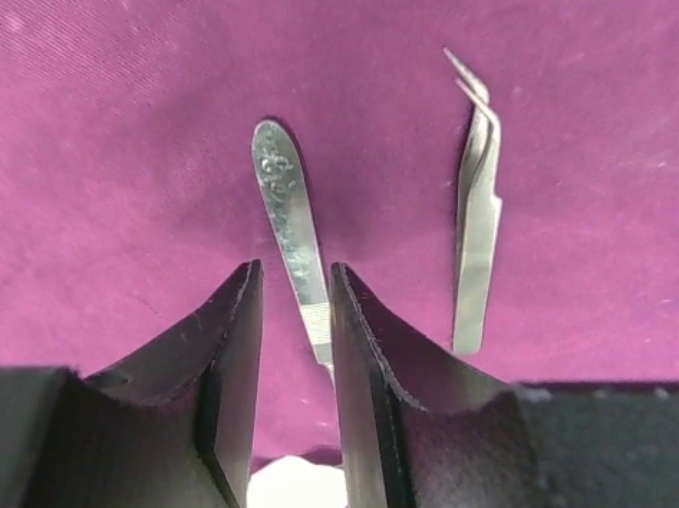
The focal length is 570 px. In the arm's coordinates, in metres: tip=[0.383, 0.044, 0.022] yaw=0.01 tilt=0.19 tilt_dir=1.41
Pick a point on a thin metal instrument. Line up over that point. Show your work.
Thin metal instrument: pixel (478, 200)
Going straight down, the gripper lands at: (293, 250)
Error right in the image ≈ 0.047 m
Error up in the image ≈ 0.019 m
Image right, in the arm's axes = (cos(yaw), sin(yaw)) = (cos(0.01), sin(0.01)) = (1.000, 0.010)
Image up, in the arm's axes = (-sin(yaw), cos(yaw)) = (-0.010, 1.000)
Move = error right · image right + error up · image up = 0.047 · (1.000, 0.010) + 0.019 · (-0.010, 1.000) = (0.047, 0.019) m
Goal = tip + move = (0.383, 0.044) + (0.047, 0.019) = (0.430, 0.063) m
Distance to move = √(0.047² + 0.019²) = 0.051 m
Lined up before the move (within 0.02 m)? 0.051 ≥ 0.02, so no
